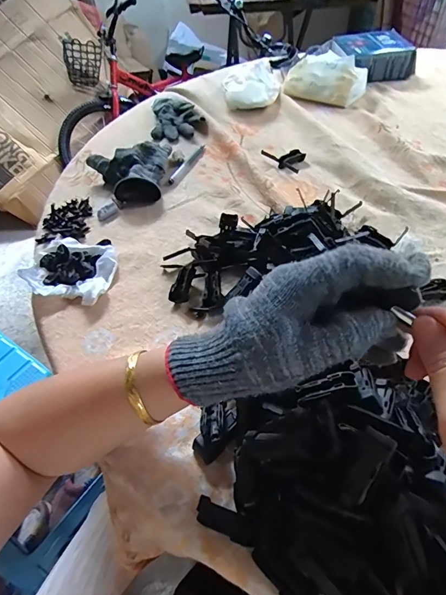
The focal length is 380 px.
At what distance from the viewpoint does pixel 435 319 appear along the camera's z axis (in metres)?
0.211

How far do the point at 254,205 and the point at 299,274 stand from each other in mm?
345

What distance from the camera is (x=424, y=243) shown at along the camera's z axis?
47.4 centimetres

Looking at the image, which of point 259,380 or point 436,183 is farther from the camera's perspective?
point 436,183

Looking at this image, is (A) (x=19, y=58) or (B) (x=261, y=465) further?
(A) (x=19, y=58)

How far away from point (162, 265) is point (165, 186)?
0.177m

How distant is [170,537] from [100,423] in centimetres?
9.9

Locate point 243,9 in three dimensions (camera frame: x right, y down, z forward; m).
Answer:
(0.091, -1.272, 1.668)

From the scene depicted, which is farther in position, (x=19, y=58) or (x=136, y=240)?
(x=19, y=58)

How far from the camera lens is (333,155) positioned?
611mm

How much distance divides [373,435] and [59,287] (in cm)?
35.5

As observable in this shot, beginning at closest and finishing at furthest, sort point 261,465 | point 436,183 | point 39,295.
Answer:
1. point 261,465
2. point 39,295
3. point 436,183

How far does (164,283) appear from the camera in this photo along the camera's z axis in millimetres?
454

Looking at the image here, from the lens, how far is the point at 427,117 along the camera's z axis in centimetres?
70.9

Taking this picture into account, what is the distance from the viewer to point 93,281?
0.432 m

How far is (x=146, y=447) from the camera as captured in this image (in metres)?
0.318

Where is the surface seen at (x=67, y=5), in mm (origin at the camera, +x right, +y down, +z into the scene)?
(-868, -1632, 2093)

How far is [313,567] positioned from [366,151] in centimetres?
60.8

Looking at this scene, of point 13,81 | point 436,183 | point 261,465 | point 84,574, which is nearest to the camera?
point 261,465

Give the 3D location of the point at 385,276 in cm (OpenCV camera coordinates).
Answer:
(9.1, -1.2, 21.5)

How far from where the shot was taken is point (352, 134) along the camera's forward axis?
0.675 meters

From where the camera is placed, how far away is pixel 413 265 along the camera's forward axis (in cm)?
21.4

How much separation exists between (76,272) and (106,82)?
204.2 centimetres
